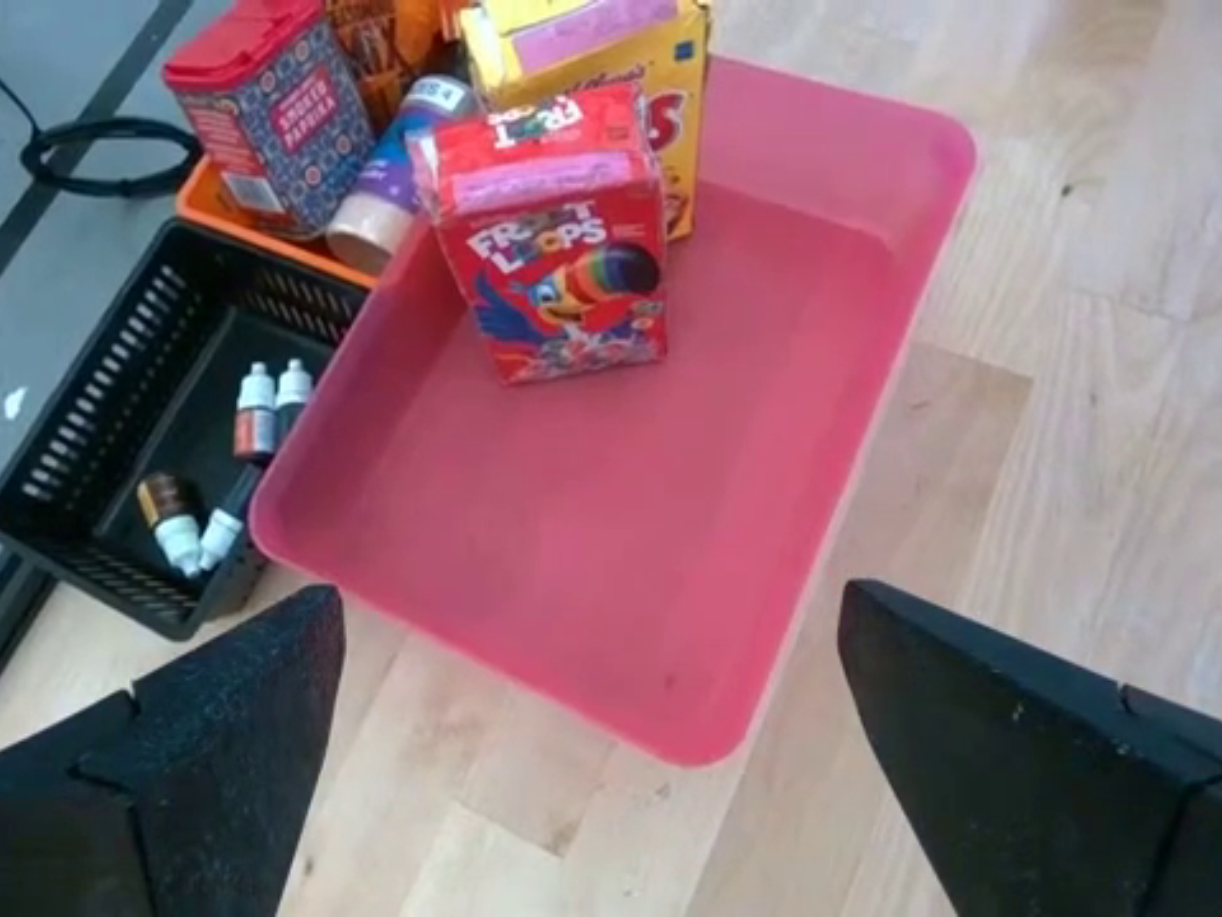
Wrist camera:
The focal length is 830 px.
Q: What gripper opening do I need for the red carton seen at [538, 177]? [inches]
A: approximately 2.8 in
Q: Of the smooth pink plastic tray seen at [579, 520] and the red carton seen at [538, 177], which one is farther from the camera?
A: the smooth pink plastic tray
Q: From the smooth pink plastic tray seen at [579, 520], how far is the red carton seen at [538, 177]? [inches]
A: approximately 5.8 in
